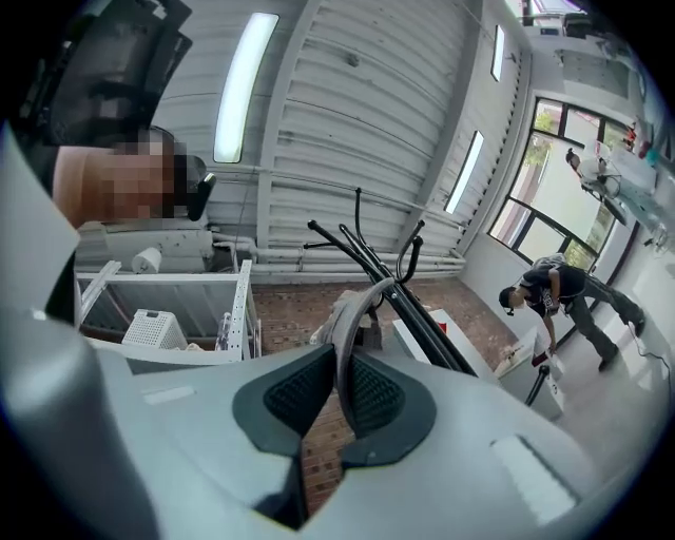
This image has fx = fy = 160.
Input: Camera-to-spot at pixel x=334, y=160 range? Use a full sentence.
Output: The distance between the camera and the spot at pixel x=334, y=160 comes out to 1.44 meters.
Input: Which is closer to where the photo was taken from, the spot at pixel x=485, y=275 or the spot at pixel x=299, y=147? Use a full sentence.
Output: Of the two, the spot at pixel x=485, y=275 and the spot at pixel x=299, y=147, the one nearest the camera is the spot at pixel x=299, y=147.
Input: Report the depth value at the spot at pixel x=205, y=334. Use a full sentence.
Output: The camera sees the spot at pixel x=205, y=334 at a depth of 0.92 meters.
Input: Tell me how much more distant the spot at pixel x=283, y=237 is than the spot at pixel x=227, y=266. Use a full sentence.
Output: The difference in camera distance, the spot at pixel x=283, y=237 minus the spot at pixel x=227, y=266, is 0.30 meters.
Input: Work out how far the spot at pixel x=242, y=199 is from the camera's viewpoint. Use a full sentence.
Output: The spot at pixel x=242, y=199 appears at a camera distance of 1.38 meters.
